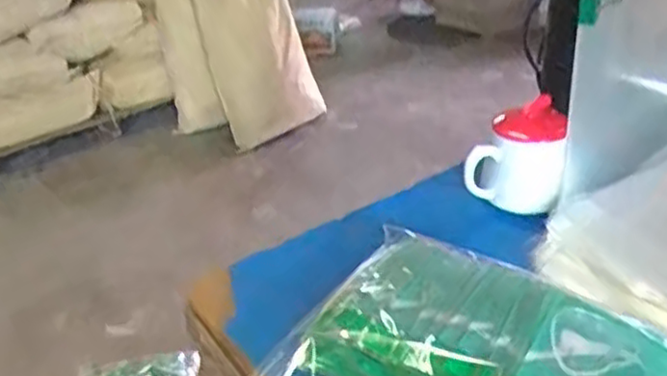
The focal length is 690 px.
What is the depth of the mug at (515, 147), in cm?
72.1
